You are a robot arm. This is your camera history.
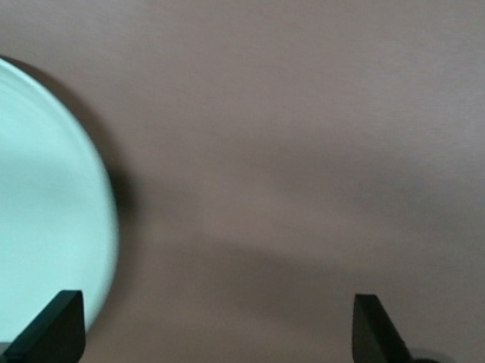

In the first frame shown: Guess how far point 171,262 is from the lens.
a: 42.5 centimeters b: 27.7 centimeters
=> b
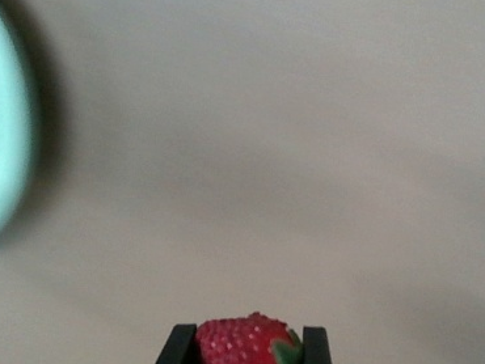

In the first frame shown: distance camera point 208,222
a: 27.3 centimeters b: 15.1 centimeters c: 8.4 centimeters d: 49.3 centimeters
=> a
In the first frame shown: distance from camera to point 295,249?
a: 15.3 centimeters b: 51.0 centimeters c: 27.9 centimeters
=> c
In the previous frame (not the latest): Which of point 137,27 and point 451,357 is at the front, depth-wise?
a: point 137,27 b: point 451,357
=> a
